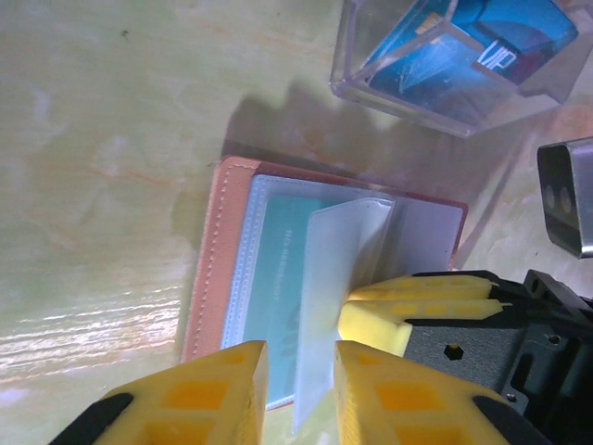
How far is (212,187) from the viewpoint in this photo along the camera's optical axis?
0.124 metres

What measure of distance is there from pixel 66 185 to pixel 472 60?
14.9 cm

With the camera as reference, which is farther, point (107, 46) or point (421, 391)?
point (107, 46)

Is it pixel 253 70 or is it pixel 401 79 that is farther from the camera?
pixel 401 79

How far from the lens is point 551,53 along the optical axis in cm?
16.1

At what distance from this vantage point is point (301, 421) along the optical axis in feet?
0.581

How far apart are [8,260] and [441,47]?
156 mm

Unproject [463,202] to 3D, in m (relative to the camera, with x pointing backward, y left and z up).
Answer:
(-0.222, -0.103, 0.012)

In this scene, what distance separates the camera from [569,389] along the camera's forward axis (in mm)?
116

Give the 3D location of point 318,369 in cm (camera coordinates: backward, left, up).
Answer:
(-16.3, -1.0, -6.6)

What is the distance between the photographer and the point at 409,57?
0.135 meters

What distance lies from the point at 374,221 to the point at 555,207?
0.072 meters

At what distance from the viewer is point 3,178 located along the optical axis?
9.1cm

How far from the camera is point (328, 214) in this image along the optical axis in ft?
0.481

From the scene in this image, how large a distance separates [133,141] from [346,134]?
85 mm

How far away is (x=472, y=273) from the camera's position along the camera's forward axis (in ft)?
0.573

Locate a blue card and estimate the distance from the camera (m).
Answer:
(505, 32), 0.142 m

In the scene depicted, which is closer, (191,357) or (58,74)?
(58,74)
